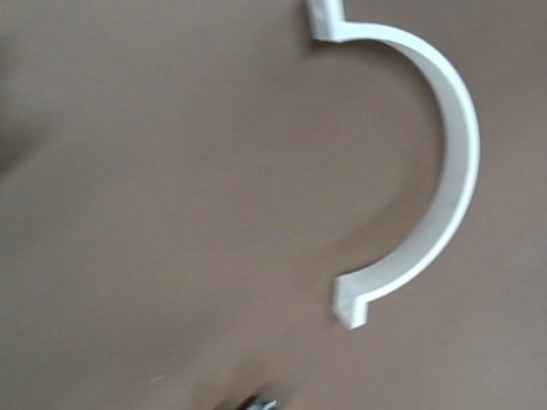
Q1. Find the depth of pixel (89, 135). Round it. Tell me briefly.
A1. Estimated at 28 cm.

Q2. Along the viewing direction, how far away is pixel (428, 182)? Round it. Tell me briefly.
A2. Estimated at 35 cm.

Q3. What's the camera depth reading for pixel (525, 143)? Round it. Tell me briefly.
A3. Maybe 37 cm.

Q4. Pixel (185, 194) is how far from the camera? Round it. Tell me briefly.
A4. Estimated at 30 cm.

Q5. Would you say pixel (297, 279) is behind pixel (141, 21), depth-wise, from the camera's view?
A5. yep

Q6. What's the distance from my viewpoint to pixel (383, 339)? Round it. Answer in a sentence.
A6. Pixel (383, 339) sits about 38 cm away.

